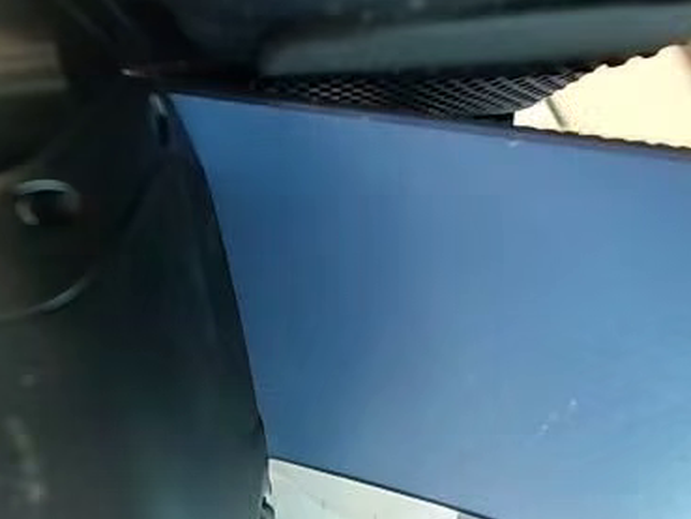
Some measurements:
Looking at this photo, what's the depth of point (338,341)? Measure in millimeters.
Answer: 98 millimeters
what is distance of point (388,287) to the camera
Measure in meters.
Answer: 0.094 meters
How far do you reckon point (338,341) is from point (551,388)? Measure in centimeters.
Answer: 3.8 centimeters
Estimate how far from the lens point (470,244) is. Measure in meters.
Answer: 0.090 meters
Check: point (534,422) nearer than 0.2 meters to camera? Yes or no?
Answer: Yes
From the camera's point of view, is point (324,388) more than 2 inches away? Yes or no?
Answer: Yes
